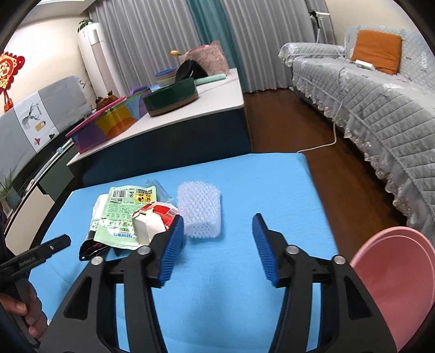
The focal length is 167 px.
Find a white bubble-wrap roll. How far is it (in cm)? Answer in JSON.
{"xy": [200, 210], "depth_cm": 19.8}
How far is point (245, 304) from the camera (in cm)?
12.9
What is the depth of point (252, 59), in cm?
160.1
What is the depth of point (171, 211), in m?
0.214
